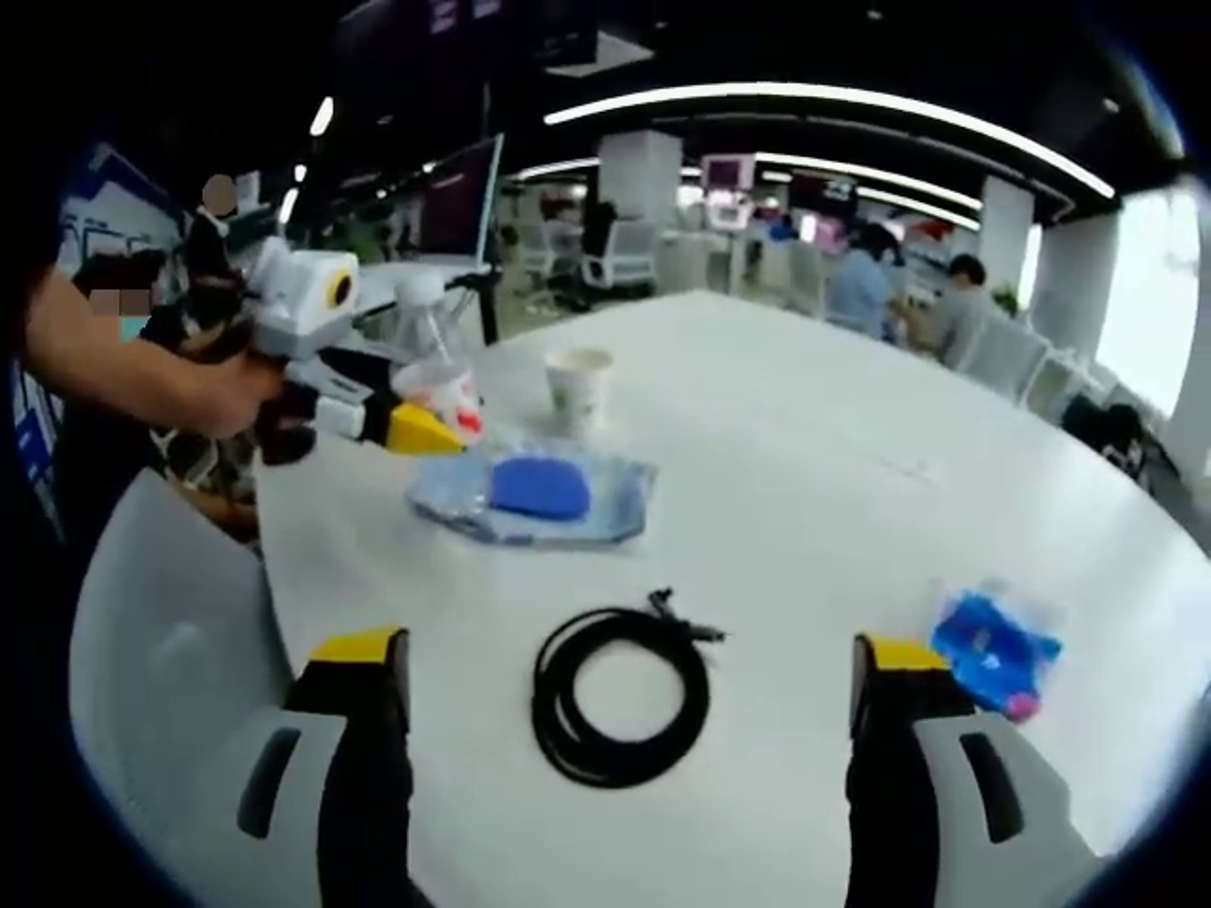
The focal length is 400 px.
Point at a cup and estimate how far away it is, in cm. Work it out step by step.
Location: (578, 373)
Endpoints: (551, 393), (606, 393)
Size in pixels = 606 - 551 = 55 px
Real size ≈ 5.6 cm
Distance = focal length × real size / size in pixels = 400 × 5.6 / 55 = 40.7 cm
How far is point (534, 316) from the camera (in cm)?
334.6
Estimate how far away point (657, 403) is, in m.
0.50
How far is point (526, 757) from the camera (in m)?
0.17
